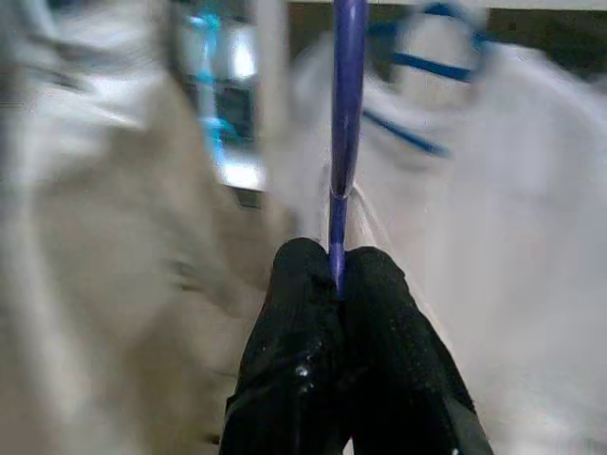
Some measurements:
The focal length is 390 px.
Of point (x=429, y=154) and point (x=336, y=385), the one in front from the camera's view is point (x=336, y=385).
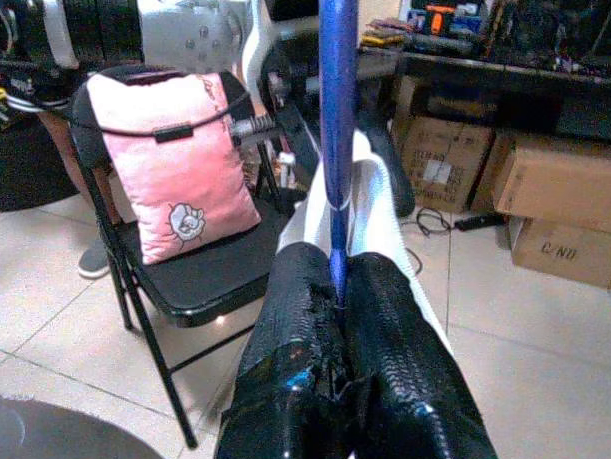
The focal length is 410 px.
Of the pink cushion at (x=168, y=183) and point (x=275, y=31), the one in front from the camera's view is point (x=275, y=31).
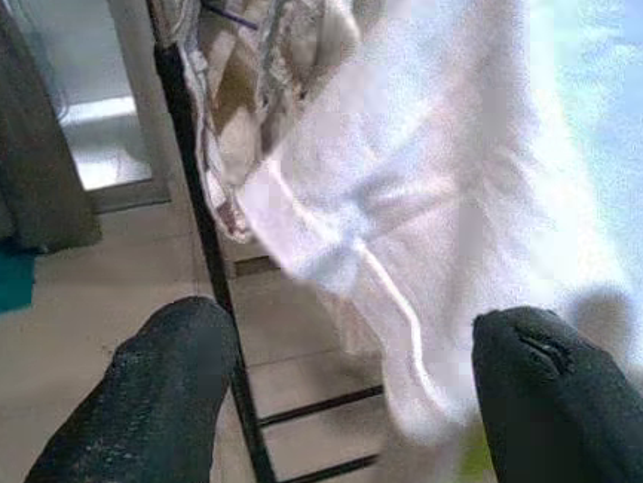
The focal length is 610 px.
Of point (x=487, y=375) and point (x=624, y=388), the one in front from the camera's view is point (x=624, y=388).
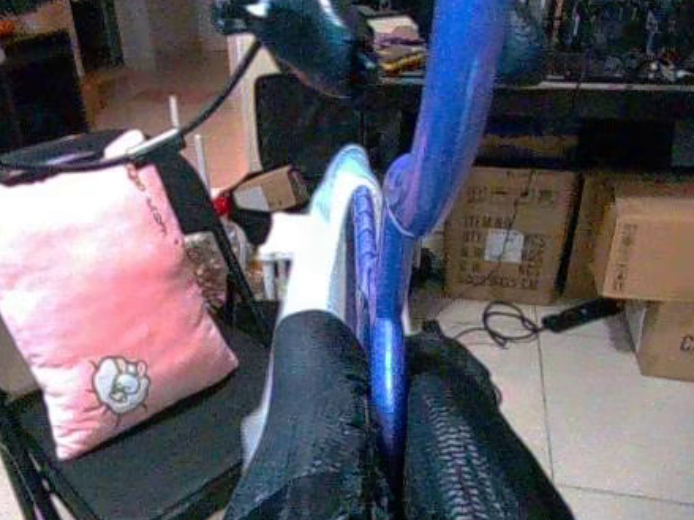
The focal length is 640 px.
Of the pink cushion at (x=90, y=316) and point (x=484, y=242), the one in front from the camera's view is the pink cushion at (x=90, y=316).
